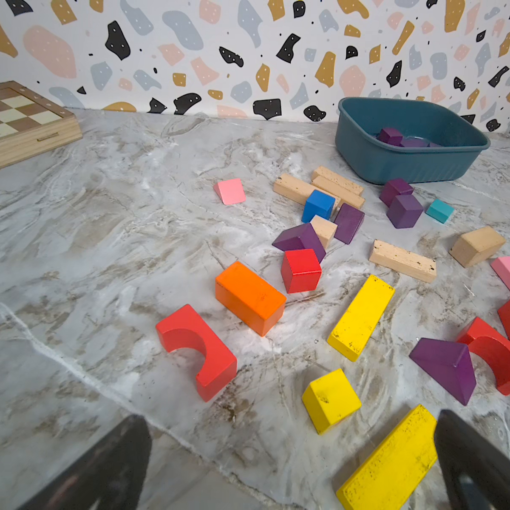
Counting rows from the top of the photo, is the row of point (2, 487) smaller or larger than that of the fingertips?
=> Larger
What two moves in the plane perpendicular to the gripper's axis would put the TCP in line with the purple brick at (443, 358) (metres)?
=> 0.126 m to the right, then 0.087 m down
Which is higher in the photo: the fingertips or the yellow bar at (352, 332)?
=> The yellow bar at (352, 332)
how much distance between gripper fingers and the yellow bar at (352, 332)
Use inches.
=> 6.3 in
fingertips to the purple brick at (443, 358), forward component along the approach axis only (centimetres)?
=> 11.8 cm
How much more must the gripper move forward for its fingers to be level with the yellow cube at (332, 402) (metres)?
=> 0.069 m
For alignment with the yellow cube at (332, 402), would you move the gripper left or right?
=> Right
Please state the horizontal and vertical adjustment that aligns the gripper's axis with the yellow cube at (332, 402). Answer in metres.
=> 0.027 m to the right, then 0.076 m down
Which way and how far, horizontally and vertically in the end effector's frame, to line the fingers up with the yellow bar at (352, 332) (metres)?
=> 0.051 m to the right, then 0.072 m down
